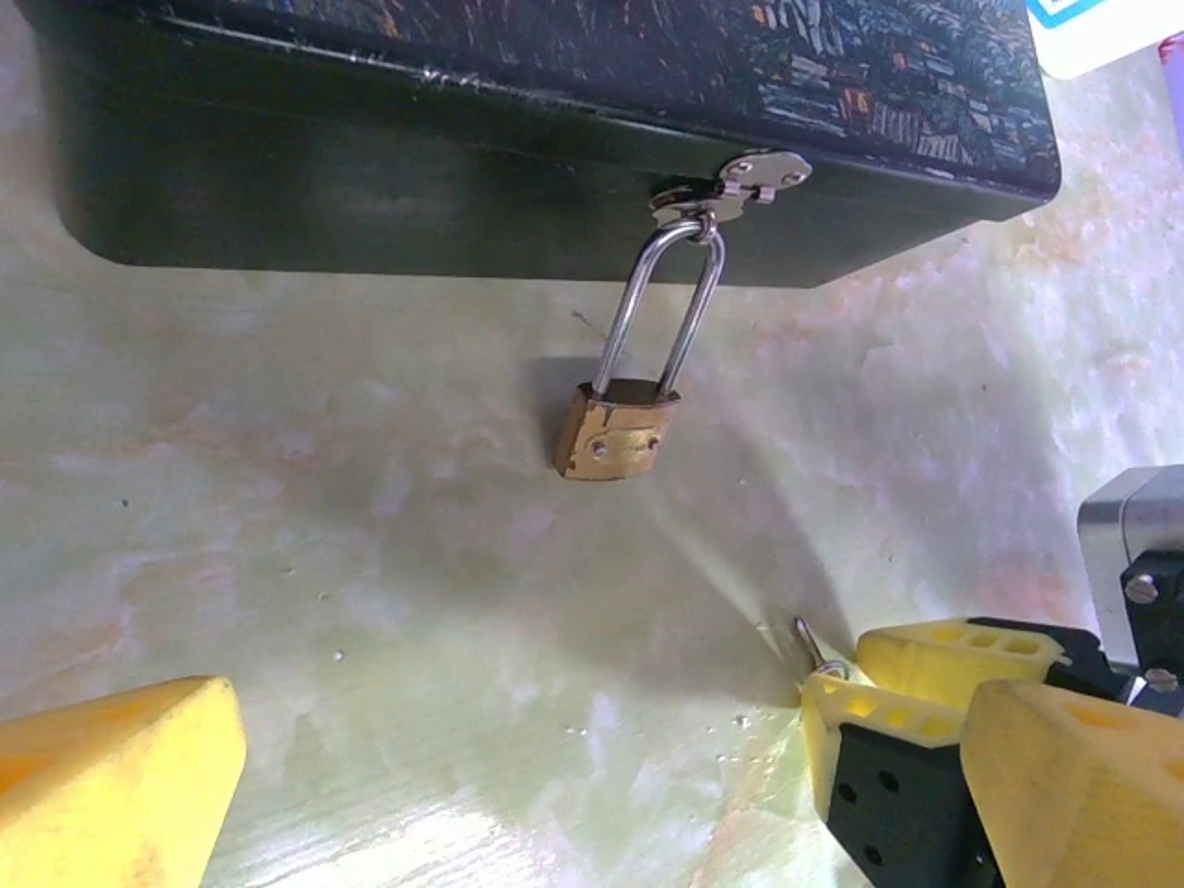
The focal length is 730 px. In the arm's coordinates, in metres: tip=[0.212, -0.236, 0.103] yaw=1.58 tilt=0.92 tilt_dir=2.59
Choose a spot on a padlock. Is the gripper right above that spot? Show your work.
Padlock: at (616, 431)
Going straight down, the gripper lands at: (379, 641)
Error right in the picture ≈ 0.050 m
Error up in the picture ≈ 0.054 m
Picture right, in the arm's axes = (cos(yaw), sin(yaw)) = (cos(1.58), sin(1.58)) = (-0.009, 1.000)
Picture up, in the arm's axes = (-sin(yaw), cos(yaw)) = (-1.000, -0.009)
Move = error right × picture right + error up × picture up = 0.050 × (-0.009, 1.000) + 0.054 × (-1.000, -0.009) = (-0.054, 0.050) m
Goal = tip + move = (0.212, -0.236) + (-0.054, 0.050) = (0.158, -0.186) m
Distance to move = √((-0.054)² + 0.050²) = 0.074 m
Lined up (within 0.02 m)? 0.074 ≥ 0.02, so no
